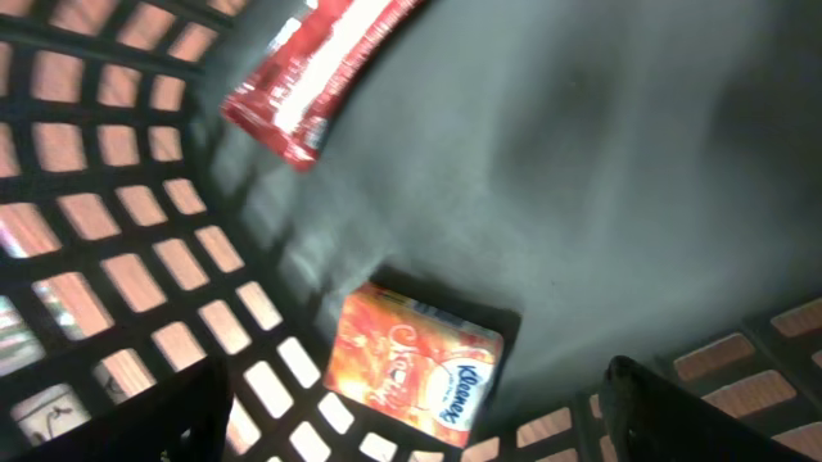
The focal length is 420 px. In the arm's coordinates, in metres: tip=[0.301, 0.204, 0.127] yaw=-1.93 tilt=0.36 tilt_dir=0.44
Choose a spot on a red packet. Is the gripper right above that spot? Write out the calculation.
Red packet: at (415, 358)
Going straight down, the gripper lands at: (472, 260)
Offset right in the image: about -0.020 m
Offset up in the image: about -0.040 m
Image right, in the arm's axes = (cos(yaw), sin(yaw)) = (cos(-1.93), sin(-1.93)) = (-0.352, -0.936)
Image up, in the arm's axes = (-sin(yaw), cos(yaw)) = (0.936, -0.352)
Move = offset right * image right + offset up * image up = -0.020 * (-0.352, -0.936) + (-0.040) * (0.936, -0.352) = (-0.030, 0.033) m
New position = tip + move = (0.301, 0.204) + (-0.030, 0.033) = (0.271, 0.237) m
Length of the move = sqrt((-0.030)^2 + 0.033^2) = 0.045 m
Lined up (within 0.02 m)? 0.045 >= 0.02, so no
